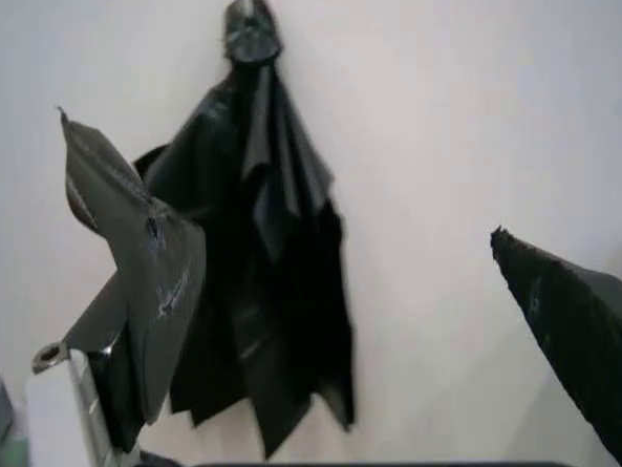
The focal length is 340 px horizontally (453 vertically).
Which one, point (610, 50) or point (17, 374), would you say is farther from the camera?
point (17, 374)

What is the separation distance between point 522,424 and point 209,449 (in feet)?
1.628

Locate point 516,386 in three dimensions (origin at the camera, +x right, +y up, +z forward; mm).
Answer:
(299, -167, 488)

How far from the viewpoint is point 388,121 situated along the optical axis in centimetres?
43.4

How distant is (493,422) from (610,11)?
0.426 m

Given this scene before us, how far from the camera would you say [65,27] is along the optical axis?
17.81 inches

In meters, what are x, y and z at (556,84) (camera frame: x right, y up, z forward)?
(0.297, 0.135, 0.407)

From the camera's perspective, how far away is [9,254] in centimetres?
52.4

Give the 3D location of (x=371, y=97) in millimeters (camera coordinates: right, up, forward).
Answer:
(77, 129, 430)

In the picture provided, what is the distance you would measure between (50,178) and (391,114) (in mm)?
492

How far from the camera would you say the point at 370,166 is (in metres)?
0.447

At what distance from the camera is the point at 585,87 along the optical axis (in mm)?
404

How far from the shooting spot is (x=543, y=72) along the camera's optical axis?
1.331 ft

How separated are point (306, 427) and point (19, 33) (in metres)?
0.592

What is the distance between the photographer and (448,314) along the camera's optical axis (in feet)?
1.562

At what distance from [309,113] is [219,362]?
0.937 feet

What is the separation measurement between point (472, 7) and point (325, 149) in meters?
0.215

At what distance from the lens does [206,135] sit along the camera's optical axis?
0.418 m

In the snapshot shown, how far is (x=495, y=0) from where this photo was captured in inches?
15.60
